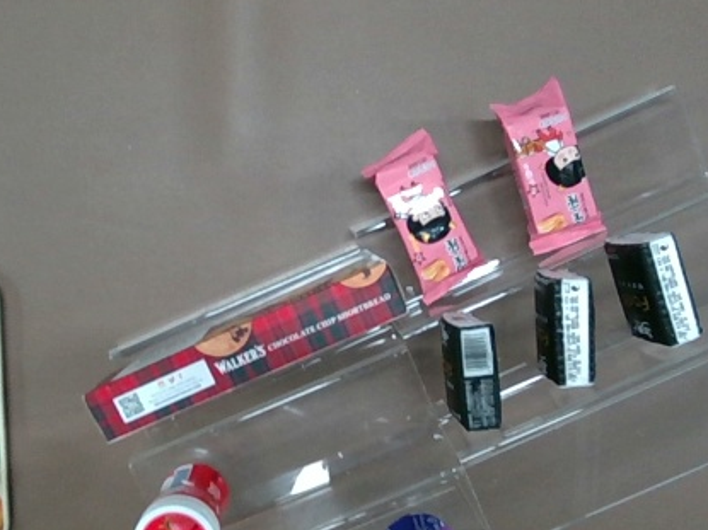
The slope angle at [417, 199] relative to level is 2°.
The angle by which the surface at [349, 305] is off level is 1°.
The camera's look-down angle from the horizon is 86°.
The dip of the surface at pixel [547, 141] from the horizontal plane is 1°.
